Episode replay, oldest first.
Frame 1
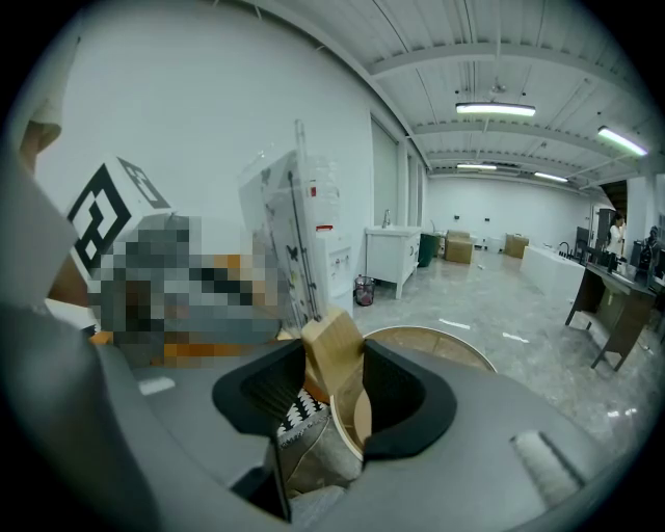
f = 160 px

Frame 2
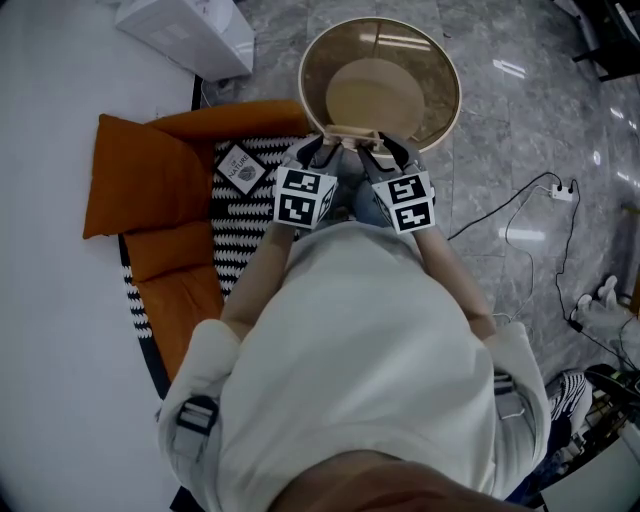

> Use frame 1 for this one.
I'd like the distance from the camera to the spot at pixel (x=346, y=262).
Approximately 104 centimeters
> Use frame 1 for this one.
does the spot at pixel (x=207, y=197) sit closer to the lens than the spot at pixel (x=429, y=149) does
Yes
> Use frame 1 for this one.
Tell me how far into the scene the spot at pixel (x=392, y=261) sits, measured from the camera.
Approximately 168 centimeters
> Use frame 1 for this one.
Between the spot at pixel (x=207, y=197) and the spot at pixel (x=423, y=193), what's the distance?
Approximately 539 centimeters
